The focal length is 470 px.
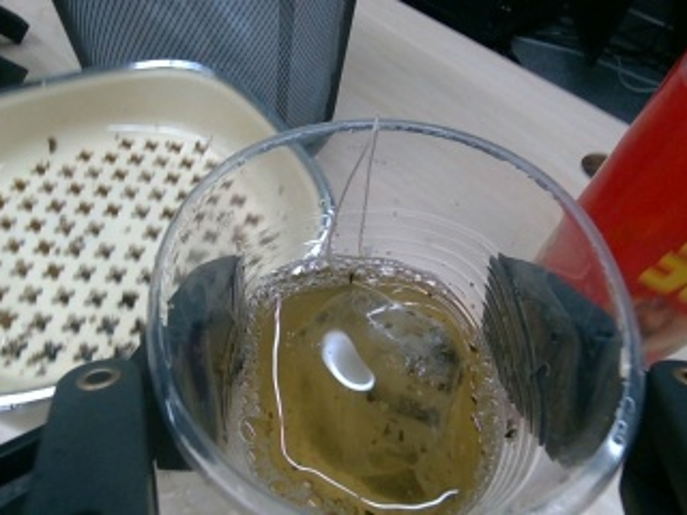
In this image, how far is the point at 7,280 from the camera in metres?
0.157

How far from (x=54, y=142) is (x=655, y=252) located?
0.773 ft

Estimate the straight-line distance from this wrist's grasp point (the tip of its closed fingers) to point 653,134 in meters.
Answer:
0.106

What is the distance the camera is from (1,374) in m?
0.138

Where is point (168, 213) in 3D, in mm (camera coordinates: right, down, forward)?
(-71, -18, 186)

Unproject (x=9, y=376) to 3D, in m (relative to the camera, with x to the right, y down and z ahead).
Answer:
(-0.103, 0.037, 0.138)

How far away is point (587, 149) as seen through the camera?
0.427 meters

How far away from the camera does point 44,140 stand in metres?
0.195

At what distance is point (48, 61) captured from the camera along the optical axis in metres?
0.410

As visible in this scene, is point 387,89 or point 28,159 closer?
point 28,159

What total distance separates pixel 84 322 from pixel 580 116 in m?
0.467

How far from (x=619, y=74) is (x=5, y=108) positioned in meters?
2.131

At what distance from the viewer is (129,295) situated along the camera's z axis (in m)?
0.161

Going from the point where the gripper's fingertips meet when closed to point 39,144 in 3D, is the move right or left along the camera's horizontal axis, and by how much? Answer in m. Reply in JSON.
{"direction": "left", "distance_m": 0.135}

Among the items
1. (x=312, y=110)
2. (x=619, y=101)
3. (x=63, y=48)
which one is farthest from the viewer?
(x=619, y=101)

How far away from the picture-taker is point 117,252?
17.1 centimetres

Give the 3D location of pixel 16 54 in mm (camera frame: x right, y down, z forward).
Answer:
(-300, -186, 410)

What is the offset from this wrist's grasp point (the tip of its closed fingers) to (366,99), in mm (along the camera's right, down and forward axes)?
(16, -153, 317)

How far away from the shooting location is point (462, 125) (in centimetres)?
42.4

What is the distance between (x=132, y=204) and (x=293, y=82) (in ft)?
0.496

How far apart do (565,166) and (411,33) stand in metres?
0.234

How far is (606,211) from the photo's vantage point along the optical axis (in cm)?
16.3

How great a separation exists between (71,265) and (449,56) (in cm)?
44.8

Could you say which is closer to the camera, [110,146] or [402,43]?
[110,146]

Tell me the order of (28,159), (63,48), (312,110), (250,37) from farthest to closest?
(63,48) → (312,110) → (250,37) → (28,159)
